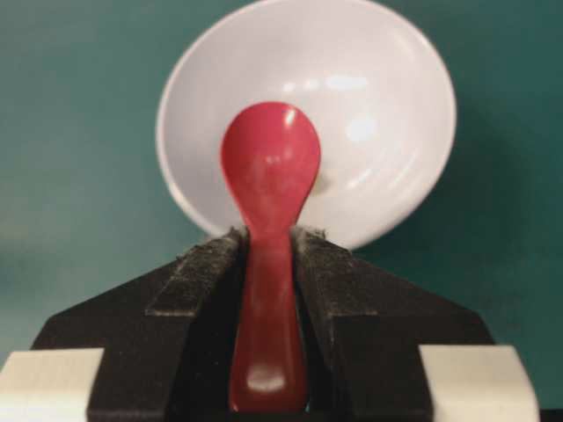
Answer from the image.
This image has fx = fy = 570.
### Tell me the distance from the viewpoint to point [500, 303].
around 312 mm

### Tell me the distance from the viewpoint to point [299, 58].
around 346 mm

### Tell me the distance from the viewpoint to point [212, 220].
around 287 mm

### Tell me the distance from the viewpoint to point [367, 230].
around 279 mm

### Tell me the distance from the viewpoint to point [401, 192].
around 285 mm

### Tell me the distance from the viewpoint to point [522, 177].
around 336 mm

